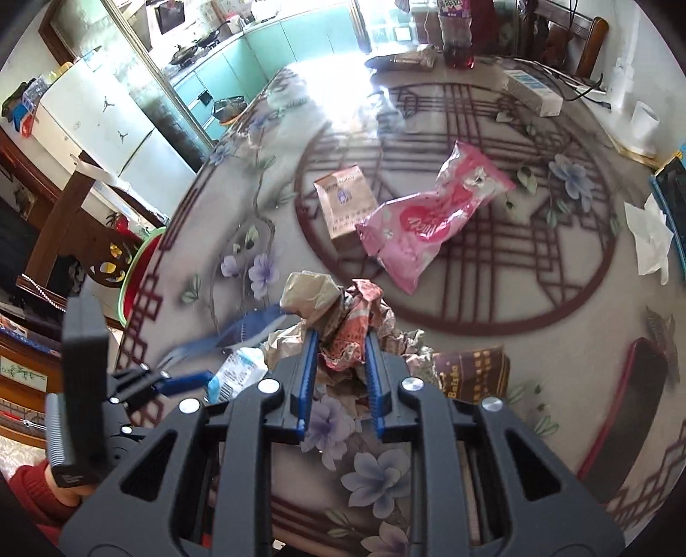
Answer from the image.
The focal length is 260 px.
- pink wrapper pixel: (428,214)
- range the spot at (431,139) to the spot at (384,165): 0.079 m
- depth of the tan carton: 0.262 m
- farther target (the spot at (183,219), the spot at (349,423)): the spot at (183,219)
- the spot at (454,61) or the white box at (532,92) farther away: the spot at (454,61)
